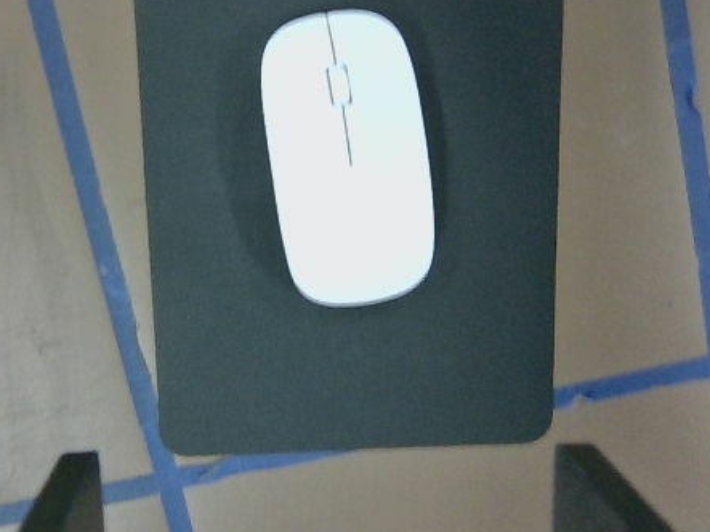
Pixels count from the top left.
How much more forward travel do the fingers need to be level with the mouse located at (x=340, y=103)?
A) 166 mm B) 82 mm C) 57 mm D) 116 mm
Answer: D) 116 mm
Up or down from the gripper's aim in the wrist cam: how far to the mouse located at (x=340, y=103)?
A) down 82 mm B) up 82 mm
Answer: B) up 82 mm
Is the mouse located at (x=340, y=103) left or right of the robot hand?
A) right B) left
Answer: A) right
